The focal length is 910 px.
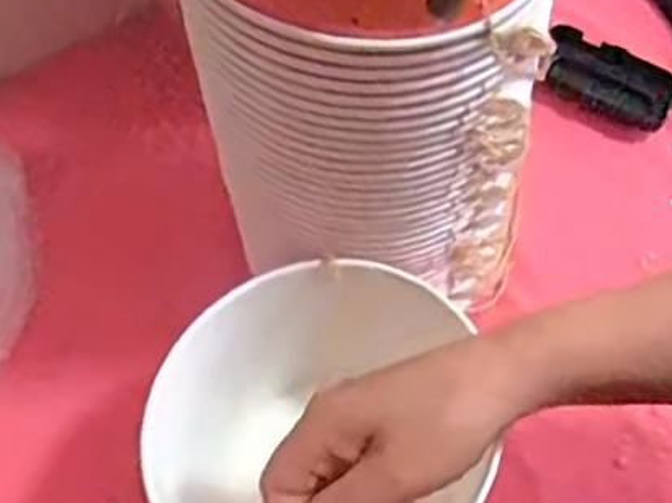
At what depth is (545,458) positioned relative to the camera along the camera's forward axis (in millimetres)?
543

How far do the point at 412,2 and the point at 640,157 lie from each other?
379mm

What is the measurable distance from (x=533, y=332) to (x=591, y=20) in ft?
1.331

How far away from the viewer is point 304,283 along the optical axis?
0.465 m

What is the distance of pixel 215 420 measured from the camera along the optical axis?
471mm

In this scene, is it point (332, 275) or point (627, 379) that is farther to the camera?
point (332, 275)

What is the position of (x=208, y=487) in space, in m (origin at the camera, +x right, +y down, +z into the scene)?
(-0.064, 0.121, 0.484)

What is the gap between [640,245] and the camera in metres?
0.610

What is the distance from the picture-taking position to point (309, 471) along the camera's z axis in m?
0.371

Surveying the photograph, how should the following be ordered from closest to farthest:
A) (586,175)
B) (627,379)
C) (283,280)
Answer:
(627,379) < (283,280) < (586,175)

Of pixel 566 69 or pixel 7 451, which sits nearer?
pixel 7 451

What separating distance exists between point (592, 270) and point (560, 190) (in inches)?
2.44

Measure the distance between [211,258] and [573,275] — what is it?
0.237m

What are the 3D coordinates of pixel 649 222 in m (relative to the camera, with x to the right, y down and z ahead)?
(0.220, -0.020, 0.619)

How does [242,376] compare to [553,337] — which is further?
[242,376]

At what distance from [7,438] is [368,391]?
0.968 ft

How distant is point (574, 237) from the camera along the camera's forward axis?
2.002 feet

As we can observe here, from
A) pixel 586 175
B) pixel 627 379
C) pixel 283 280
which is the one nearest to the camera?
pixel 627 379

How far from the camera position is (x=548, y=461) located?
542 mm

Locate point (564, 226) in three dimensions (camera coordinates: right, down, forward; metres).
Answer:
(0.156, -0.017, 0.610)

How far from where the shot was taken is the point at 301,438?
1.223 feet

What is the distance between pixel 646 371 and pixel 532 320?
2.01 inches

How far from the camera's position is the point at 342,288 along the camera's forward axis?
0.467m
